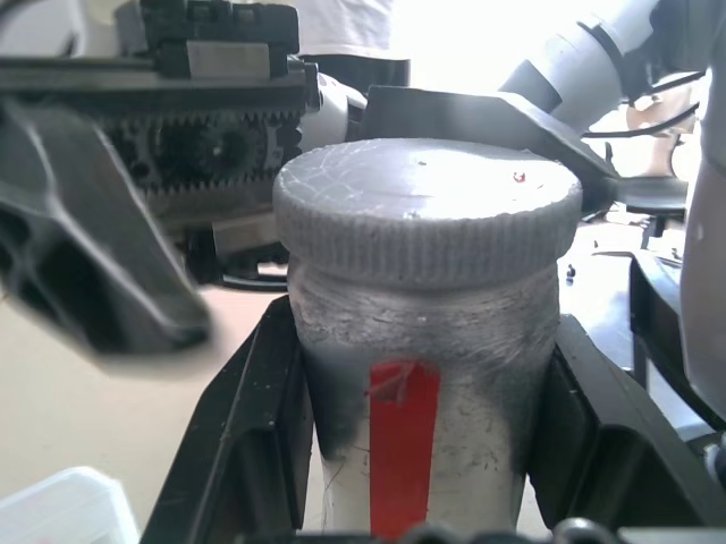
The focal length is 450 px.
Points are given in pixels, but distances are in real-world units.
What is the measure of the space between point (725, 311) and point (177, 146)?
0.896 ft

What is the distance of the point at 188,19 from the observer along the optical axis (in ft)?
0.28

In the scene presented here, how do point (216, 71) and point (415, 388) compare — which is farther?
point (216, 71)

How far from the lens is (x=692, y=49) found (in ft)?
0.76

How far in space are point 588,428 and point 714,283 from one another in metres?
0.23

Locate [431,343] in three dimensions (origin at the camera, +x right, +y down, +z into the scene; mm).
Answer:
(9, 9, 61)

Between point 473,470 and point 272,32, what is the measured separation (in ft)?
0.32

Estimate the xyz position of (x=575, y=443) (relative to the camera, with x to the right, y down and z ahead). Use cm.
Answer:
(3.1, 2.5, 6.5)

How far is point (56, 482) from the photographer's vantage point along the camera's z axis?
0.25 meters

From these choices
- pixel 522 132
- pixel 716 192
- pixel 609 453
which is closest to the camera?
pixel 609 453

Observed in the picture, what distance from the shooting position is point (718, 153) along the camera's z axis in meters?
0.21

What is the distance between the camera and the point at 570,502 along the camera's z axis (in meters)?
0.07

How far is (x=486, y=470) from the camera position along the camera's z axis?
72mm

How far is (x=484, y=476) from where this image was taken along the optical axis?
7.3 cm

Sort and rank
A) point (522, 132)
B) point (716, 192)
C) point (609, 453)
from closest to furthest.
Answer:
point (609, 453) → point (522, 132) → point (716, 192)

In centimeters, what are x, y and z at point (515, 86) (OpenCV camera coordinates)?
(9.2, -11.3, 26.7)

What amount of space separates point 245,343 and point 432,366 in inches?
1.30

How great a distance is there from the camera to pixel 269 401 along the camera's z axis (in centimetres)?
6.3

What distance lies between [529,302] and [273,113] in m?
0.07

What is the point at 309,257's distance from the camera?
62mm

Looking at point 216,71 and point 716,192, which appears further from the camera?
point 716,192

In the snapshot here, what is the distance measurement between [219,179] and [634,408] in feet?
0.29

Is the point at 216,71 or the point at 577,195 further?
the point at 216,71
